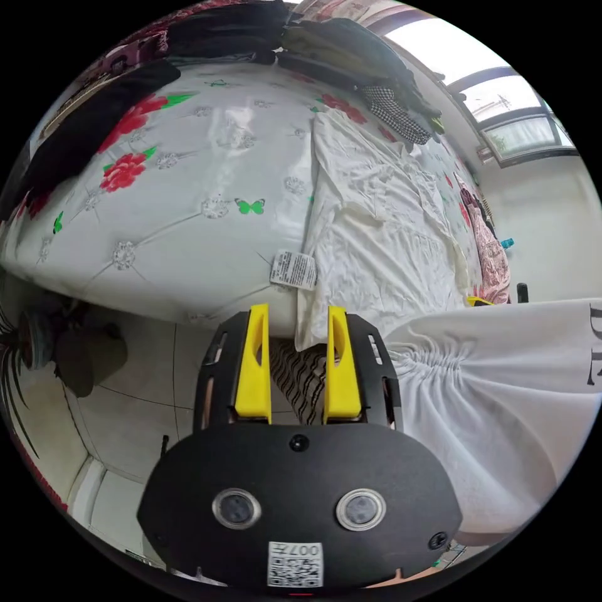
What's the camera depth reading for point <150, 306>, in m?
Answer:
roughly 0.153 m
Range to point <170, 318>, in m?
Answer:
roughly 0.173 m
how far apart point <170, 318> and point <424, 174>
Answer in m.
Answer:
roughly 0.732 m
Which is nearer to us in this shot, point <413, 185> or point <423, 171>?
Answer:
point <413, 185>
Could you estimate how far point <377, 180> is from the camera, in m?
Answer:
roughly 0.280 m
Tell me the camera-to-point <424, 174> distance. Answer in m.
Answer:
roughly 0.390 m
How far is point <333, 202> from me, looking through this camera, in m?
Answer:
roughly 0.234 m
